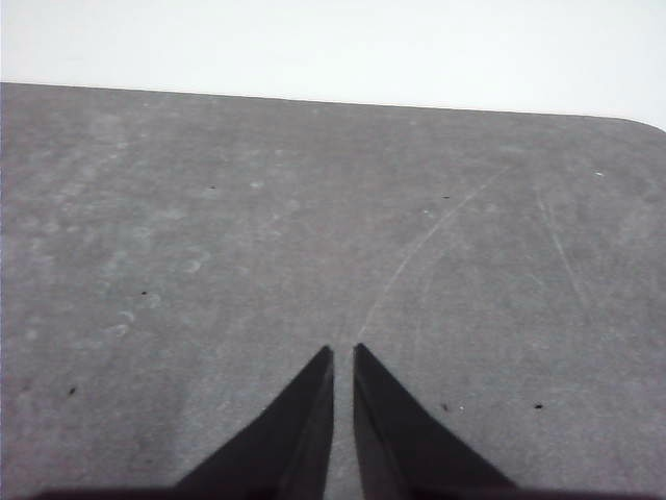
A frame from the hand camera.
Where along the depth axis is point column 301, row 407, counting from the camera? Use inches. 3.5
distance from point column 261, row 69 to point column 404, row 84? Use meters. 0.204
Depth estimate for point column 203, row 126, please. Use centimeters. 57.9
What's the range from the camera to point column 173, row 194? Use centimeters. 43.1
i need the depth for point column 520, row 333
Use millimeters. 310
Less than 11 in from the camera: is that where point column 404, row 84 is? No
